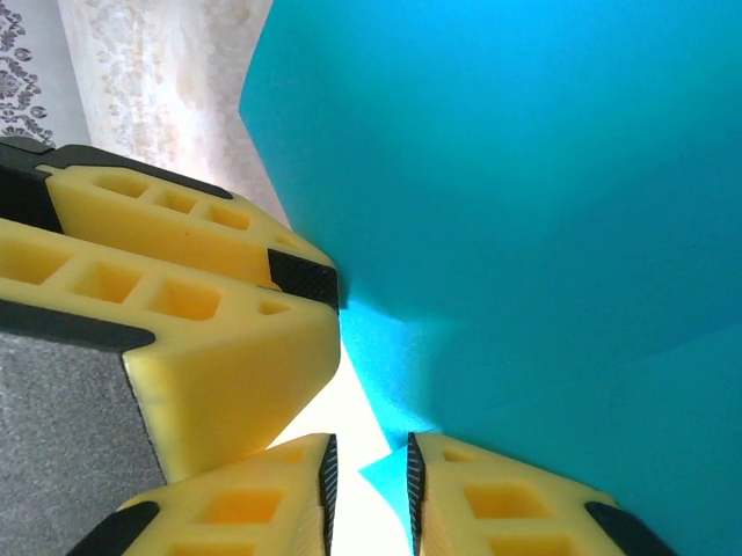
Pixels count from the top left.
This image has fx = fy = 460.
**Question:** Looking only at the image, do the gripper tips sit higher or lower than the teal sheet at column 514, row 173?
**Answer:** Lower.

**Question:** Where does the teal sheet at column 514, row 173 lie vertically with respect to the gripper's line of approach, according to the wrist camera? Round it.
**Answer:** Up: 0.06 m.

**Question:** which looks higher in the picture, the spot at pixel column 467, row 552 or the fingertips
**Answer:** The fingertips.

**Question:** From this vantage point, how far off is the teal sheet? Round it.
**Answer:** 0.07 m.

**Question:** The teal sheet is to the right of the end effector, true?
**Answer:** Yes.

